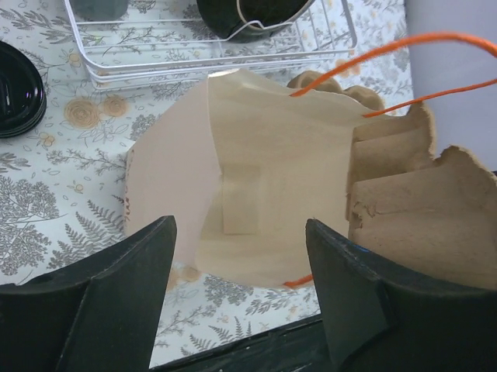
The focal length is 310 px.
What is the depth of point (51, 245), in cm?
35.3
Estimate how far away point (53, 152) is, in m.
0.361
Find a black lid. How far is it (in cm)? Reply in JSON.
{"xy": [15, 89], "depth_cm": 30.8}
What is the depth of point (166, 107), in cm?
43.4
